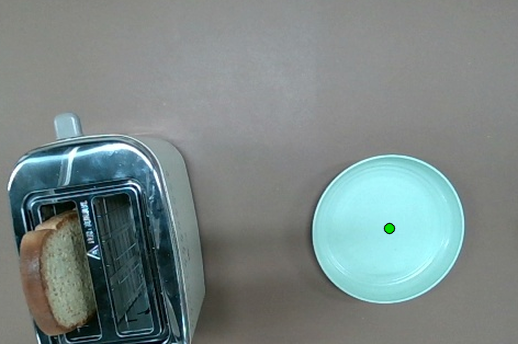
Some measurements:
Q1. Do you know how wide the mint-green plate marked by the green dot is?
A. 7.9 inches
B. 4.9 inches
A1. A.

